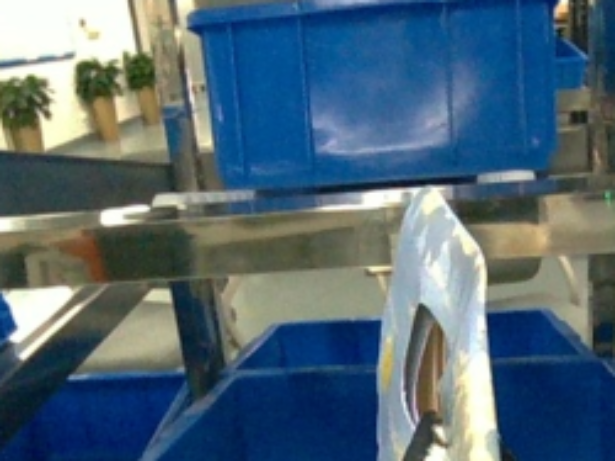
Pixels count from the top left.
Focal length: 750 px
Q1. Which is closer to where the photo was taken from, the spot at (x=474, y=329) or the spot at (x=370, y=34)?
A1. The spot at (x=474, y=329).

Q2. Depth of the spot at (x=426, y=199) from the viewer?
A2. Roughly 13.7 centimeters.

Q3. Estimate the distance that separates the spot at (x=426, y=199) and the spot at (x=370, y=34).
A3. Roughly 58.7 centimeters.

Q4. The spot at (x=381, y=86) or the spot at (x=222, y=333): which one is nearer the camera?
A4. The spot at (x=381, y=86).

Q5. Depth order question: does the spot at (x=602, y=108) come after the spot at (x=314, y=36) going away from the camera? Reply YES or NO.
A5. YES.

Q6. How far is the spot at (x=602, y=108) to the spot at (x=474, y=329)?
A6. Roughly 108.2 centimeters.

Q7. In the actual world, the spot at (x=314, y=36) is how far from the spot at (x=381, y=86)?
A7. Roughly 7.7 centimeters.

